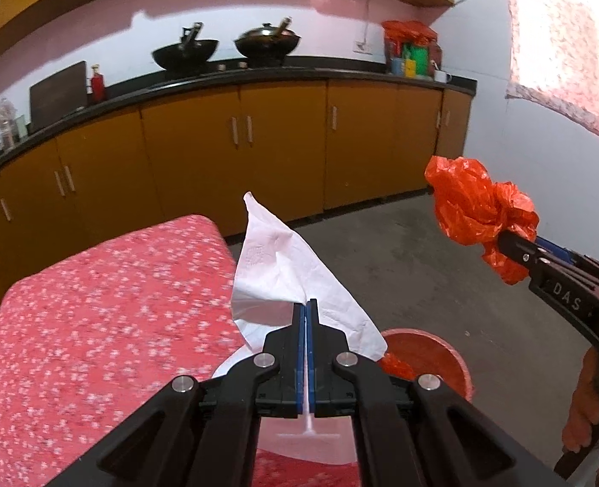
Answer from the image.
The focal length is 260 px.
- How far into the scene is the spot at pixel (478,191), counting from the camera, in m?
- Its depth is about 0.149 meters.
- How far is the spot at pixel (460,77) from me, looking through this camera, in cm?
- Close to 129.6 centimeters.
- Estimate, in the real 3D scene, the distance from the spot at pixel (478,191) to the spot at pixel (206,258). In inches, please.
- It's about 14.3 inches.
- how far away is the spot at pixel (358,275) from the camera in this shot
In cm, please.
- I'd estimate 105.7 centimeters.
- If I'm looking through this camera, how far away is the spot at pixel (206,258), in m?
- Approximately 0.387 meters.
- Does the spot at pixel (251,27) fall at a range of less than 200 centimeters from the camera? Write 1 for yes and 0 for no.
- 1
